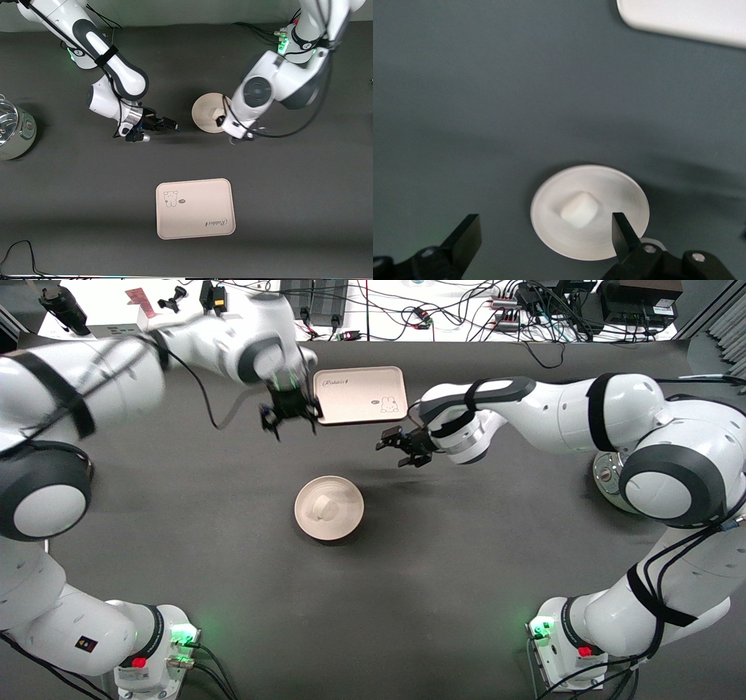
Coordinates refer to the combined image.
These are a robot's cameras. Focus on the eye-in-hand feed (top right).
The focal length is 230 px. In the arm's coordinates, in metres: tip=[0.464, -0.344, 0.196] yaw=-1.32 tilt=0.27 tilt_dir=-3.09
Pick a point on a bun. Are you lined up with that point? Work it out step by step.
Bun: at (580, 209)
Going straight down, the gripper lands at: (560, 137)
Gap right in the image ≈ 0.032 m
Gap up in the image ≈ -0.130 m
Image right, in the arm's axes = (cos(yaw), sin(yaw)) = (cos(-1.32), sin(-1.32)) = (0.248, -0.969)
Image up, in the arm's axes = (-sin(yaw), cos(yaw)) = (0.969, 0.248)
Move = gap right × image right + gap up × image up = 0.032 × (0.248, -0.969) + (-0.130) × (0.969, 0.248) = (-0.118, -0.063) m
Goal = tip + move = (0.464, -0.344) + (-0.118, -0.063) = (0.346, -0.407) m
Length of the move = √((-0.118)² + (-0.063)²) = 0.134 m
Lined up (within 0.02 m)? 0.134 ≥ 0.02, so no
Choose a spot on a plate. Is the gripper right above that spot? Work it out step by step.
Plate: at (548, 223)
Going straight down, the gripper lands at: (560, 137)
Gap right in the image ≈ -0.024 m
Gap up in the image ≈ -0.157 m
Image right, in the arm's axes = (cos(yaw), sin(yaw)) = (cos(-1.32), sin(-1.32)) = (0.248, -0.969)
Image up, in the arm's axes = (-sin(yaw), cos(yaw)) = (0.969, 0.248)
Move = gap right × image right + gap up × image up = -0.024 × (0.248, -0.969) + (-0.157) × (0.969, 0.248) = (-0.158, -0.016) m
Goal = tip + move = (0.464, -0.344) + (-0.158, -0.016) = (0.306, -0.360) m
Length of the move = √((-0.158)² + (-0.016)²) = 0.159 m
Lined up (within 0.02 m)? 0.159 ≥ 0.02, so no
